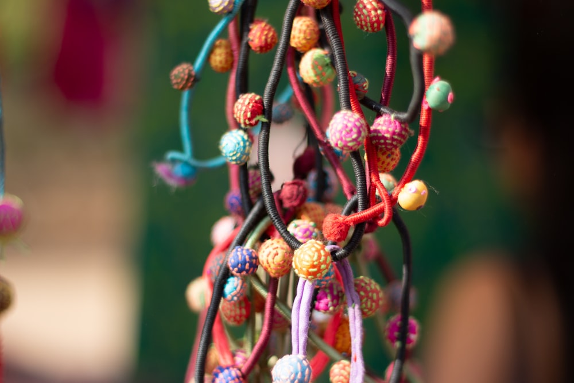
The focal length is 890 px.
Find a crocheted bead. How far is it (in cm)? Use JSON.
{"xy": [389, 132], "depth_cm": 33.3}
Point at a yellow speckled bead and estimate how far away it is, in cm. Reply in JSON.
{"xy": [311, 260], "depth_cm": 32.6}
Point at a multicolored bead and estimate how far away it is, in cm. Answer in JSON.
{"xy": [347, 131], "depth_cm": 32.4}
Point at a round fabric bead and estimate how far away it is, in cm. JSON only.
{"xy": [432, 33], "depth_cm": 30.2}
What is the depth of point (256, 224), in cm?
36.3
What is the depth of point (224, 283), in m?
0.36
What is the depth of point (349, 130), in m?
0.32
